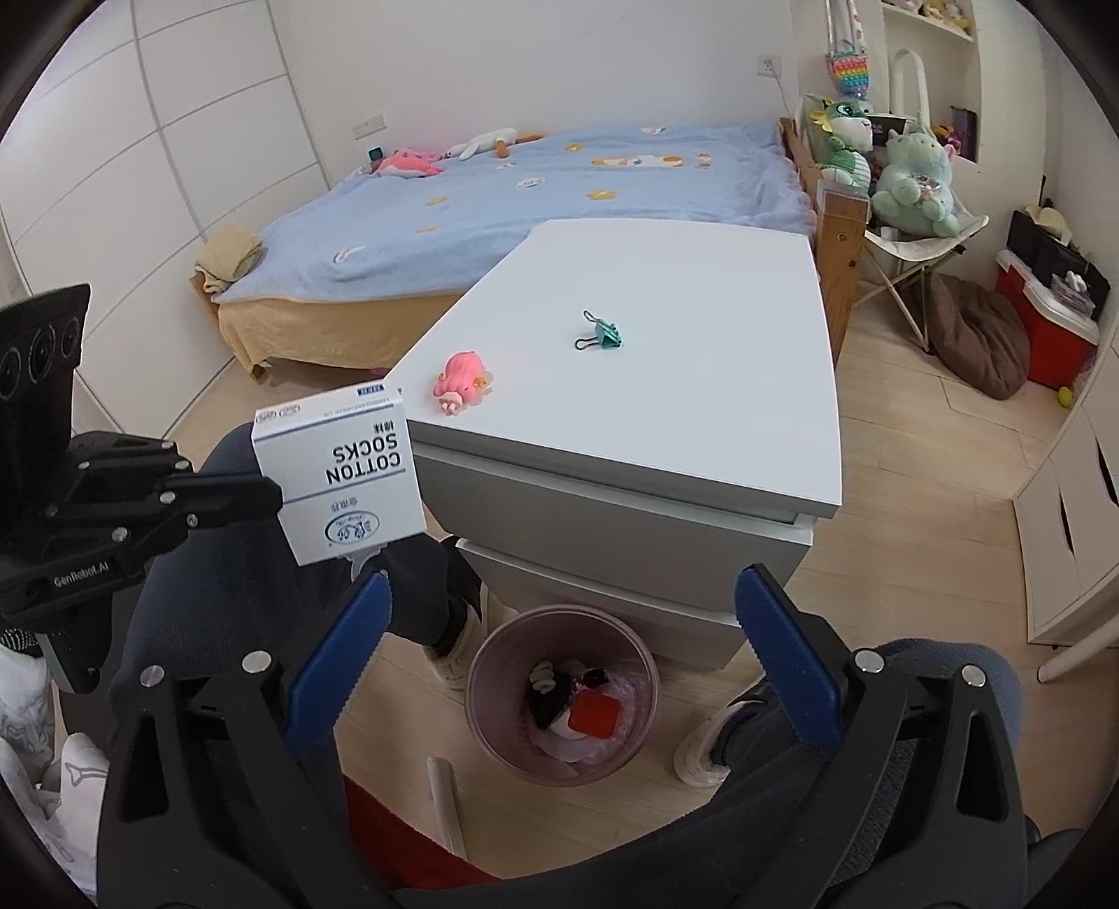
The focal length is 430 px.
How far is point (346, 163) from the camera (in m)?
1.787
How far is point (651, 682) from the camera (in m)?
0.394
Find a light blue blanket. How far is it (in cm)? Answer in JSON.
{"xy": [378, 238], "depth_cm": 86.1}
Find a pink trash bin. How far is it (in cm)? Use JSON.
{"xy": [588, 635], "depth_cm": 50.9}
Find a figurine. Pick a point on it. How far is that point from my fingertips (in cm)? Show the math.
Where the fingertips would meet: pixel (563, 571), depth ≈ 12.9 cm
Figurine: pixel (464, 380), depth ≈ 29.5 cm
Ahead = object depth - fingertip depth = 29.5 - 12.9 = 16.6 cm
Right of the fingertips ≈ -6.9 cm
Down from the fingertips ≈ -8.8 cm
Straight-line distance = sqrt(ahead^2 + right^2 + down^2) = sqrt(16.6^2 + (-6.9)^2 + (-8.8)^2) = 20.0 cm
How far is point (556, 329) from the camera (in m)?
0.343
